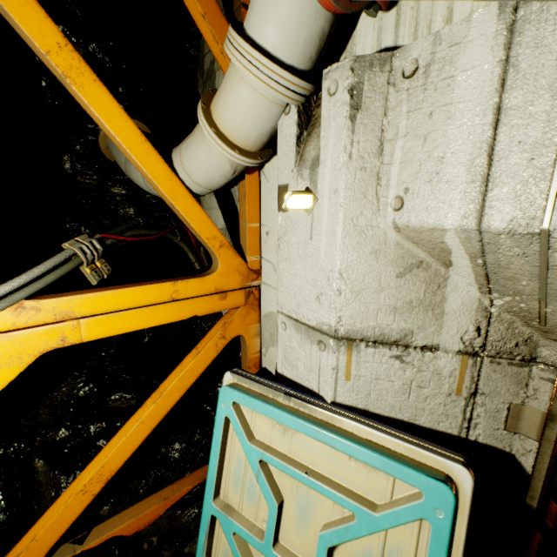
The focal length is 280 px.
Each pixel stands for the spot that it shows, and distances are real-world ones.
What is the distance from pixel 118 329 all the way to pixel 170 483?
215cm

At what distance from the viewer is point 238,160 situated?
6.77 ft

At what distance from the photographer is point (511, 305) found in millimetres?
1446

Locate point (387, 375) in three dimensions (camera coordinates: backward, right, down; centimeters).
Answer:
(-177, 70, 62)

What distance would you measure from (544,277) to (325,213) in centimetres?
107

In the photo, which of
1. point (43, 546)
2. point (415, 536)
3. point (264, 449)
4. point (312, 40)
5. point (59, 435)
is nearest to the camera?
point (415, 536)

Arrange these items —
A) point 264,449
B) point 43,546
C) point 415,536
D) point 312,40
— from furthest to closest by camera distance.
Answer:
point 43,546
point 264,449
point 312,40
point 415,536

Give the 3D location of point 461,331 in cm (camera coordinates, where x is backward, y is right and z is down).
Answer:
(-160, 105, 30)

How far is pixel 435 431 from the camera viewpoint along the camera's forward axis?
5.81ft

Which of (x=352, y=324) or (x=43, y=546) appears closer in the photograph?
(x=352, y=324)

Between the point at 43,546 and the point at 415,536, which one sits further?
the point at 43,546

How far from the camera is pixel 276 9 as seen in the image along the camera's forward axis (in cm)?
148

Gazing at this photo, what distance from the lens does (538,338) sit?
4.93 ft

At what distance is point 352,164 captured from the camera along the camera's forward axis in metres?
1.55

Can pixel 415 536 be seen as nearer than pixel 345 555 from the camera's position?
Yes

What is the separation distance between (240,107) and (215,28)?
1216 millimetres

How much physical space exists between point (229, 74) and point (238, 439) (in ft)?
8.19

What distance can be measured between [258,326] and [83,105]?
2.53m

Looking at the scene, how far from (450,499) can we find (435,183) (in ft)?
4.86

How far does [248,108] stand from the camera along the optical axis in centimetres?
181

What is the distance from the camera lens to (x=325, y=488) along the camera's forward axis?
5.27ft

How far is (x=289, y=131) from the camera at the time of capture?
1874 mm

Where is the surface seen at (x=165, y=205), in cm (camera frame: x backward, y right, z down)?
(-408, -165, -107)
